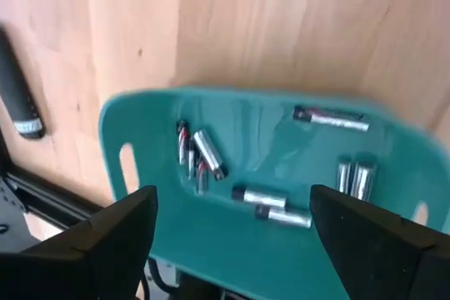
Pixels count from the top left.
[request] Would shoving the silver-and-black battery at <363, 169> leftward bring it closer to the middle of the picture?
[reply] yes
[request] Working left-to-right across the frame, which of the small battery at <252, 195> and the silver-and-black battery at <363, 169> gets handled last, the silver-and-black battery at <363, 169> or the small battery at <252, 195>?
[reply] the silver-and-black battery
